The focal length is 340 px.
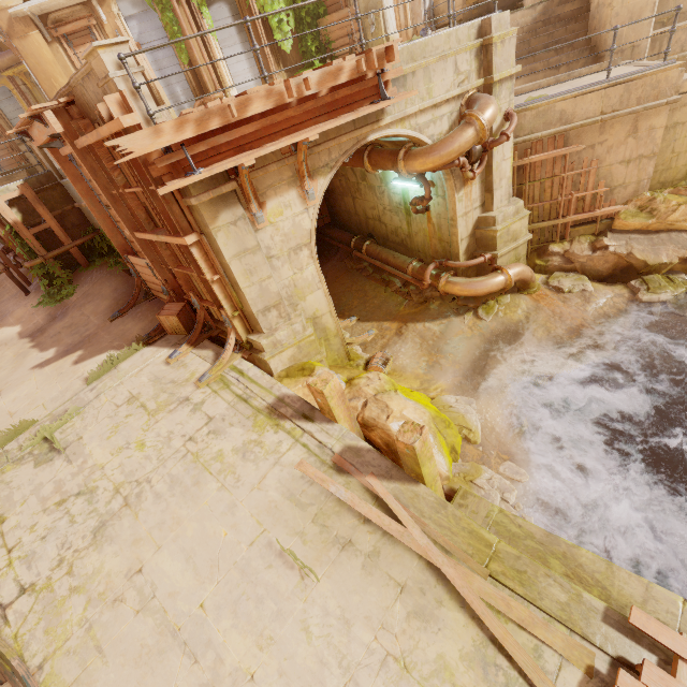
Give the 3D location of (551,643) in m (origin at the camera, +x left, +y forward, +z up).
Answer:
(-2.38, 3.93, -3.43)

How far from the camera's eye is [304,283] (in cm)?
775

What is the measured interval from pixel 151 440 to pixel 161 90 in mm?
14442

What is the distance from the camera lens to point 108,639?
14.8 ft

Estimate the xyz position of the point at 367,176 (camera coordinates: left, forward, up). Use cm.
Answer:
(-82, 1168, 568)

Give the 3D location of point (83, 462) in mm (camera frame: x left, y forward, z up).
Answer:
(4926, 6500, -2245)

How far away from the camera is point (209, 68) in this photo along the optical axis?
1359 centimetres

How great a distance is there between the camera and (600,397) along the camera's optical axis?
793 cm

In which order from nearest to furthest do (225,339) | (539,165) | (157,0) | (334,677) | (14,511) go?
1. (334,677)
2. (14,511)
3. (225,339)
4. (539,165)
5. (157,0)

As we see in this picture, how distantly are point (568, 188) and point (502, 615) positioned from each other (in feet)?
33.6

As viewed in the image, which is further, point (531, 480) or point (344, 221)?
point (344, 221)

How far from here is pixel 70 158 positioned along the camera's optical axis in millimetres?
8141

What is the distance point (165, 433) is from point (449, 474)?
215 inches

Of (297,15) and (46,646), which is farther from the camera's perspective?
(297,15)

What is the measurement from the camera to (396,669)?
3.95 m

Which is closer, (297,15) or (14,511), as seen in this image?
(14,511)

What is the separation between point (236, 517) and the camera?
17.7 feet

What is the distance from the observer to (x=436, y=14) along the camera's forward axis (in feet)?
49.0

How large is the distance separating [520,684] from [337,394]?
4168 mm

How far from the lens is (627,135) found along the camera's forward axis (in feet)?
28.4

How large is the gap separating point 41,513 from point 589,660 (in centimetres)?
818

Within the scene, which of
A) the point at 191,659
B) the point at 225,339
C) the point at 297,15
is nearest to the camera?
the point at 191,659

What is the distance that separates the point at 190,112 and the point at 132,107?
110cm
